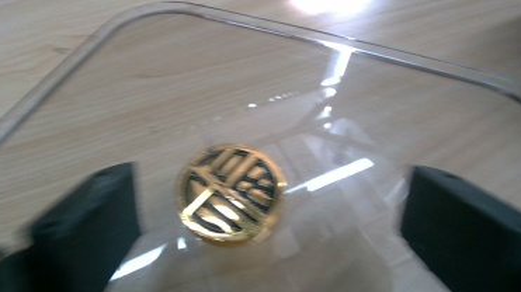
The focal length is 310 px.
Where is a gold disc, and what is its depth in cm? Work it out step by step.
Position in the image: (232, 183)
Opposite edges: (179, 184), (279, 205)
Apparent size = √((279 − 179)² + (205 − 184)²) = 102 px
Physical size ≈ 3.1 cm
Distance from the camera = focal length × physical size ÷ apparent size = 310 × 3.1 ÷ 102 = 9.4 cm
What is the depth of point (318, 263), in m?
0.113
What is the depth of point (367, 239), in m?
0.117
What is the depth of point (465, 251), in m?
0.070
